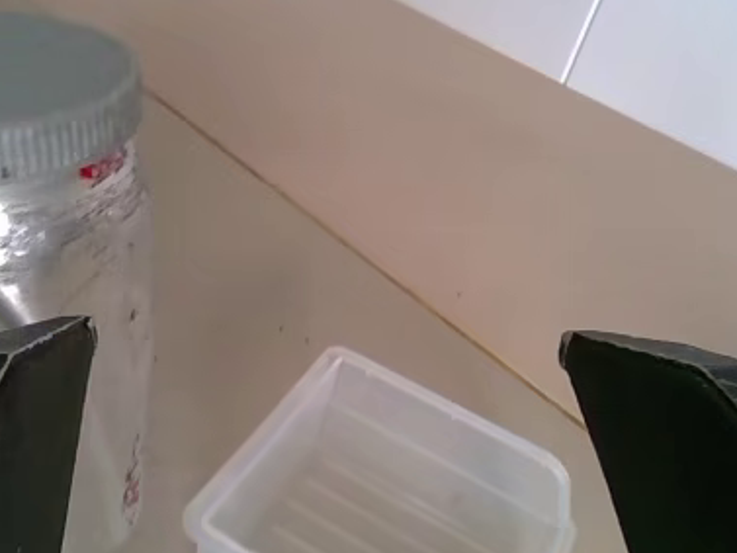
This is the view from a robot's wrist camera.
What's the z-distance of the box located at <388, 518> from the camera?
Looking through the camera, the box located at <388, 518> is about 11.4 in away.
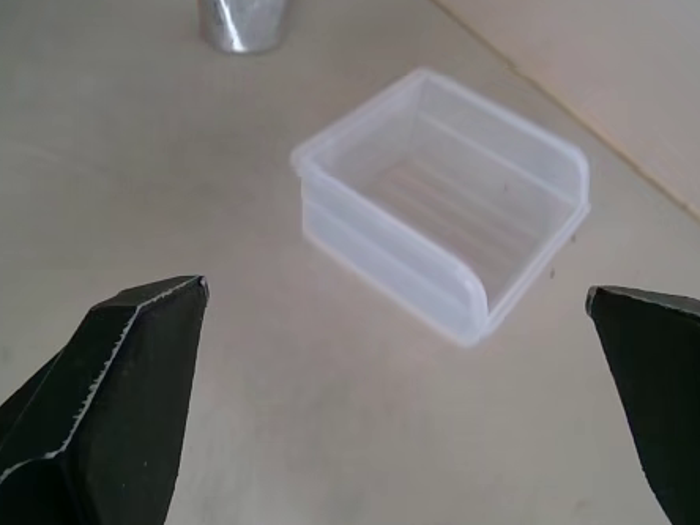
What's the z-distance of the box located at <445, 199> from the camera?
Looking through the camera, the box located at <445, 199> is about 12.5 in away.
